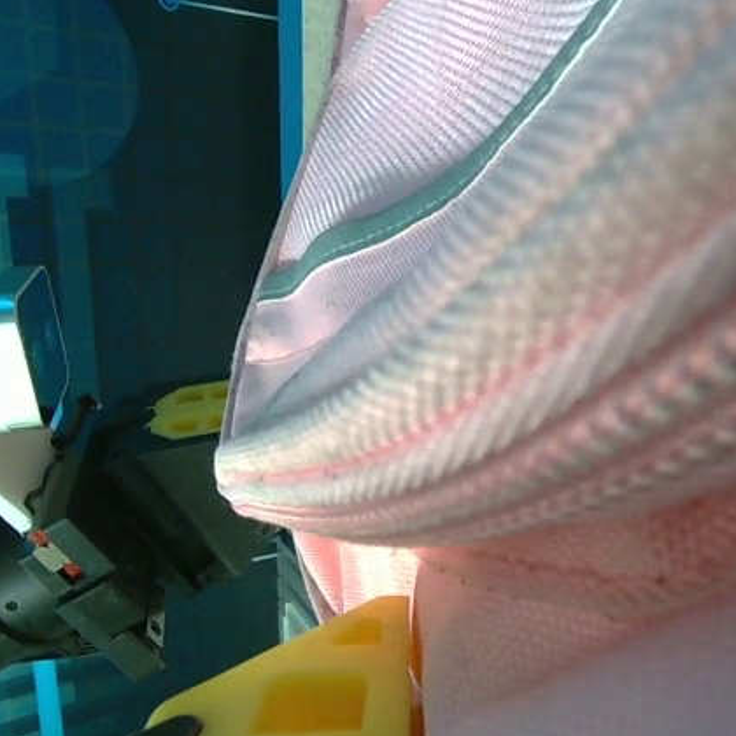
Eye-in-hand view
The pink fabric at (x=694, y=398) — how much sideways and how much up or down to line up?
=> Right by 1.9 centimeters; up by 4.8 centimeters.
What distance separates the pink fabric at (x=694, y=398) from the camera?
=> 5.3 centimeters.
